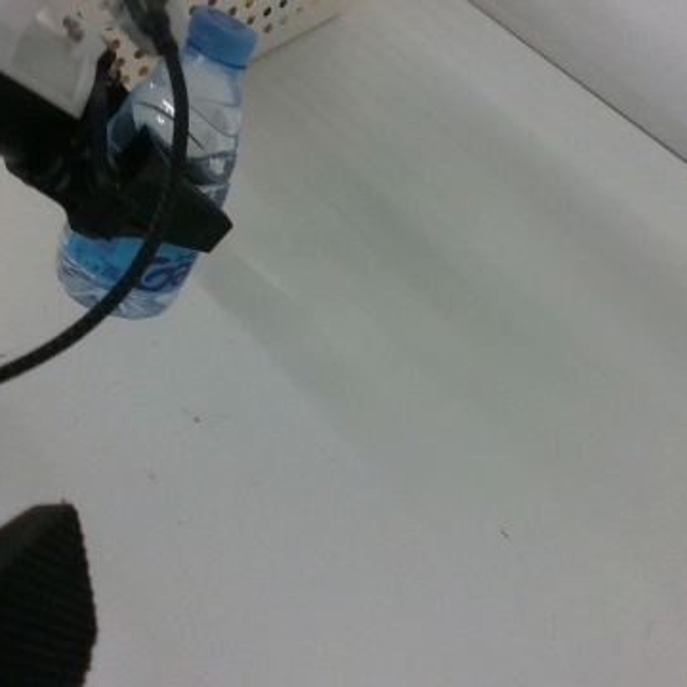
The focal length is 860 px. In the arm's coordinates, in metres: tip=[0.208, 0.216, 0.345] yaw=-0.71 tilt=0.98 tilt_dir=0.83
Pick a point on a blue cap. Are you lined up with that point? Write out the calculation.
Blue cap: at (220, 37)
Where the gripper would land, going straight down: below the image
Error right in the image ≈ -0.071 m
Error up in the image ≈ 0.303 m
Image right, in the arm's axes = (cos(yaw), sin(yaw)) = (cos(-0.71), sin(-0.71)) = (0.758, -0.652)
Image up, in the arm's axes = (-sin(yaw), cos(yaw)) = (0.652, 0.758)
Move = error right × image right + error up × image up = -0.071 × (0.758, -0.652) + 0.303 × (0.652, 0.758) = (0.144, 0.276) m
Goal = tip + move = (0.208, 0.216) + (0.144, 0.276) = (0.352, 0.492) m
Distance to move = √(0.144² + 0.276²) = 0.311 m
Lined up (within 0.02 m)? 0.311 ≥ 0.02, so no
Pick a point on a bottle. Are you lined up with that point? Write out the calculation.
Bottle: at (94, 258)
Where the gripper would land, going straight down: below the image
Error right in the image ≈ -0.136 m
Error up in the image ≈ 0.242 m
Image right, in the arm's axes = (cos(yaw), sin(yaw)) = (cos(-0.71), sin(-0.71)) = (0.758, -0.652)
Image up, in the arm's axes = (-sin(yaw), cos(yaw)) = (0.652, 0.758)
Move = error right × image right + error up × image up = -0.136 × (0.758, -0.652) + 0.242 × (0.652, 0.758) = (0.055, 0.272) m
Goal = tip + move = (0.208, 0.216) + (0.055, 0.272) = (0.263, 0.488) m
Distance to move = √(0.055² + 0.272²) = 0.278 m
Lined up (within 0.02 m)? 0.278 ≥ 0.02, so no
